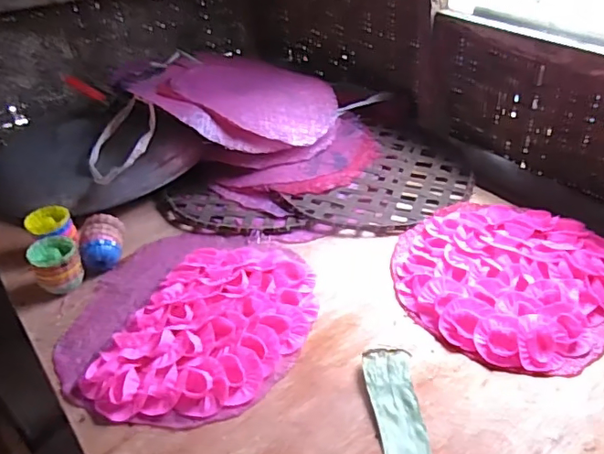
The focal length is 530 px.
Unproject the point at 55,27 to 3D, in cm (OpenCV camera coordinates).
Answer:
(-60.6, -49.3, 136.2)

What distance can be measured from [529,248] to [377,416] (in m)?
0.358

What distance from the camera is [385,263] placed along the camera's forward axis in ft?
2.645

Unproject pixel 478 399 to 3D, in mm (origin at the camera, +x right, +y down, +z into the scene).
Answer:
(209, 204, 618)

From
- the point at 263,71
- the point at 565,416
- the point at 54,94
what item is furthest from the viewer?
the point at 54,94

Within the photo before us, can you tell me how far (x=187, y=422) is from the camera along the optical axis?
0.620 m

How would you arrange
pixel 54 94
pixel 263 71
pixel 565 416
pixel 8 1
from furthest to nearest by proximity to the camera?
pixel 54 94 > pixel 8 1 > pixel 263 71 > pixel 565 416

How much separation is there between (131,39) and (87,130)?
0.582 m

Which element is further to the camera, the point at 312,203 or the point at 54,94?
the point at 54,94

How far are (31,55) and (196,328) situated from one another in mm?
1029

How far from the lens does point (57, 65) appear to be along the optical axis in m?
1.408

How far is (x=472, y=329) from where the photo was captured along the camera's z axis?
0.677 meters

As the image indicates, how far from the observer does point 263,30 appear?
155.6 cm

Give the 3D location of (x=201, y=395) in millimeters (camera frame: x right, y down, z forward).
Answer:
(-117, 197, 633)

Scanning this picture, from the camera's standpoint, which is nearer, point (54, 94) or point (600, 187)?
point (600, 187)

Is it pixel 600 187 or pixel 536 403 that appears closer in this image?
pixel 536 403

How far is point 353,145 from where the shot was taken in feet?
3.478

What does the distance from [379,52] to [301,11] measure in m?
0.319

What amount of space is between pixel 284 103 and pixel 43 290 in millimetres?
533

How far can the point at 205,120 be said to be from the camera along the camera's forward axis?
36.48 inches

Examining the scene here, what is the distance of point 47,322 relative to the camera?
0.765 metres

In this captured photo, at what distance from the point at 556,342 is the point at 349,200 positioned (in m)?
0.413

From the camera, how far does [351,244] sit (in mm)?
852
